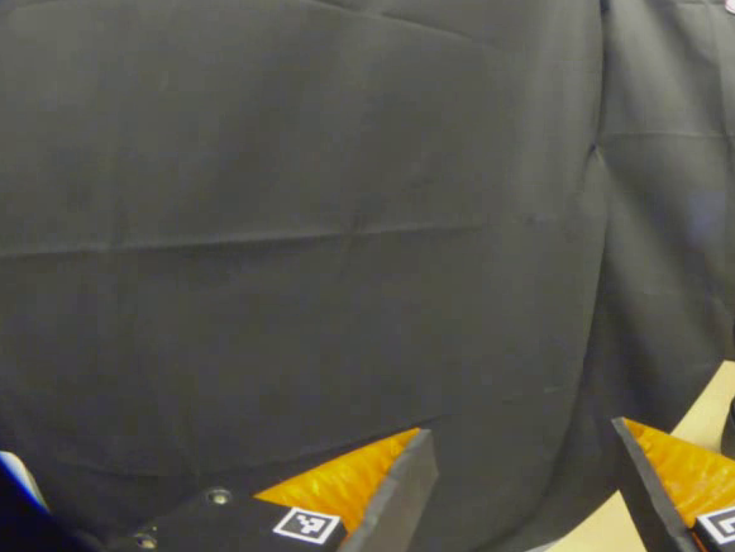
the surface at [645, 258] camera distance ... 748 mm
more remote of the surface at [301, 494] and the surface at [456, 109] ... The surface at [456, 109]
the surface at [454, 196] or the surface at [600, 260] farther away ... The surface at [600, 260]
range to the surface at [507, 436] ... 785 mm
